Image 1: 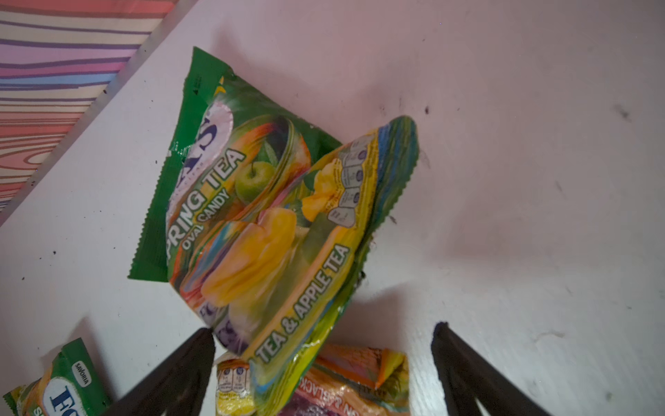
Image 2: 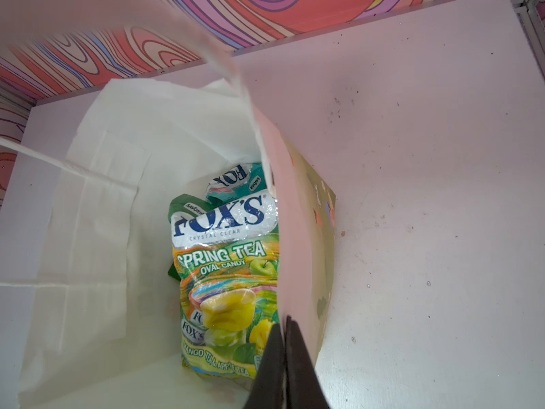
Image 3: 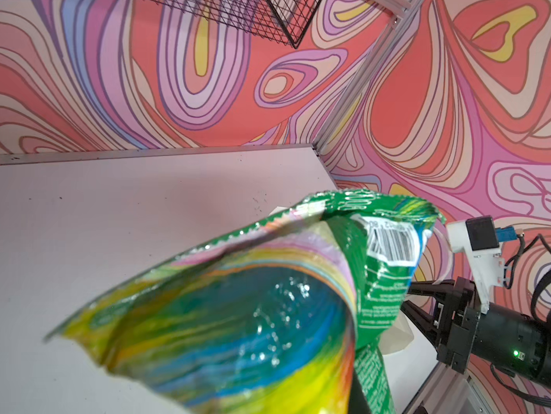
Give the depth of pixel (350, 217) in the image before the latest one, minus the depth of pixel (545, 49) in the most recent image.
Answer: -0.080 m
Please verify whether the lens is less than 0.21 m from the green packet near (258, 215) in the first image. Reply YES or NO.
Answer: YES
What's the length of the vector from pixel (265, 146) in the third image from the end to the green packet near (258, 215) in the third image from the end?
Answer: ~0.036 m
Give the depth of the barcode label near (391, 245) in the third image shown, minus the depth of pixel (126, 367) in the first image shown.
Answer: -0.140 m
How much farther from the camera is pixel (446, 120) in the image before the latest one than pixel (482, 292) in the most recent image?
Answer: 0.098 m
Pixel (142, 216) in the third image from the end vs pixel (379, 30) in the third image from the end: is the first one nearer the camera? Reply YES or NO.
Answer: NO
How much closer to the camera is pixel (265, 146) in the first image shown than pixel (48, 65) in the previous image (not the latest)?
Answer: 0.457 m
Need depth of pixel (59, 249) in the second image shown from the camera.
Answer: ~0.163 m
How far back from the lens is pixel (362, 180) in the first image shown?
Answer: ~0.093 m
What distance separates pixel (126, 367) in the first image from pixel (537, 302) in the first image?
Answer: ~0.339 m
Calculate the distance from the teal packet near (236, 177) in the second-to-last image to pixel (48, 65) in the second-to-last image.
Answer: ~0.656 m
